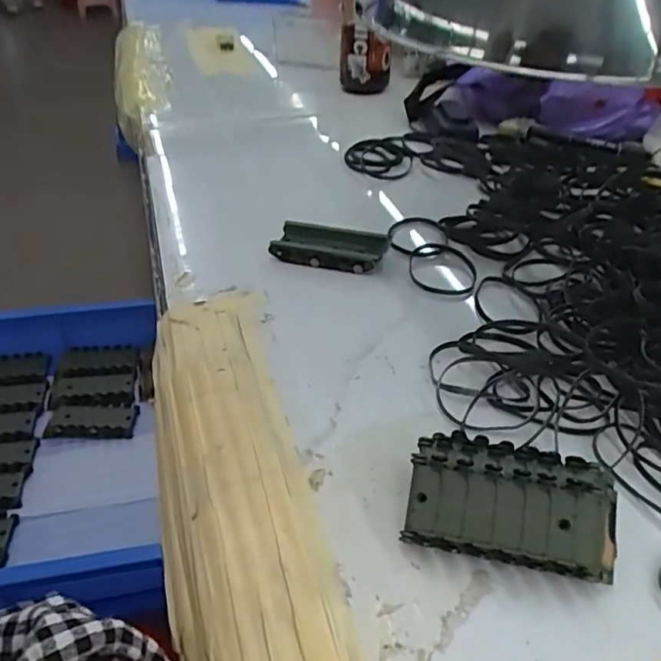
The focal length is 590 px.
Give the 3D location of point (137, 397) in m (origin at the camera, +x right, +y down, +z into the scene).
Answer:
(-0.227, 0.078, 0.690)

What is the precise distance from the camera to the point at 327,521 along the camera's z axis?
0.299m

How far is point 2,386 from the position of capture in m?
0.679

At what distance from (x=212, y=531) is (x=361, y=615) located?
0.271 ft

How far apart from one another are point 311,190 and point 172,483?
714 millimetres

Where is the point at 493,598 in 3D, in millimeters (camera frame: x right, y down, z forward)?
(75, 123, 269)

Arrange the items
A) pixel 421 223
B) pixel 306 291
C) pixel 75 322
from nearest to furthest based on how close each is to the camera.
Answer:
pixel 306 291, pixel 421 223, pixel 75 322

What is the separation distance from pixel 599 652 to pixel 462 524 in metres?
0.074

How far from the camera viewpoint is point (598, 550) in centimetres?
26.7

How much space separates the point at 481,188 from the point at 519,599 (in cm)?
44.4

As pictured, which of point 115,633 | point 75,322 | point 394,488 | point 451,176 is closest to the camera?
point 115,633

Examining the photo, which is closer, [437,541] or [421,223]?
[437,541]

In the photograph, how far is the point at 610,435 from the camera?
348 millimetres

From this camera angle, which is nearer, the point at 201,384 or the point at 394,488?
the point at 394,488

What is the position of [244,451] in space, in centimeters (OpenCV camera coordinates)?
(-4.7, 6.7, 32.3)

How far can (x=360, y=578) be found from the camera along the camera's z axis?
0.907ft

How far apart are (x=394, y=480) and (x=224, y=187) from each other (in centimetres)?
70.2

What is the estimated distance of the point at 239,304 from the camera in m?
0.448

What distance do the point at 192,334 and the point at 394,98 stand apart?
0.613m

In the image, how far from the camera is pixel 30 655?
194 mm

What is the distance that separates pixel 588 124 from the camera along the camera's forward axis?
68.3 centimetres

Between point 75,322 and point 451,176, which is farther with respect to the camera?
point 75,322

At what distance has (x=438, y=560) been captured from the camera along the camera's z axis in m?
0.284
